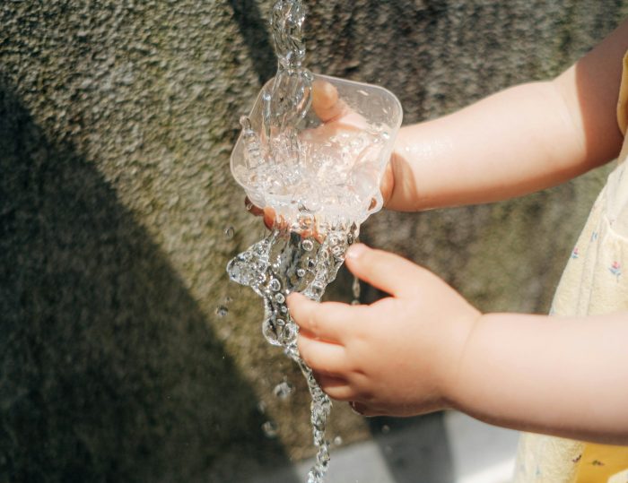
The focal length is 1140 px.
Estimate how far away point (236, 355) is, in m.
0.669
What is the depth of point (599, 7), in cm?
67.3
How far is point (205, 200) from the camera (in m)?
0.609
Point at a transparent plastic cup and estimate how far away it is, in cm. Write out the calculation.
Position in the image: (326, 157)
Endpoints: (250, 200), (401, 114)
Size in pixels = √((401 − 250)² + (200 − 114)²) = 174 px
Real size ≈ 8.3 cm
Distance from the camera = focal length × real size / size in pixels = 1140 × 8.3 / 174 = 54.4 cm
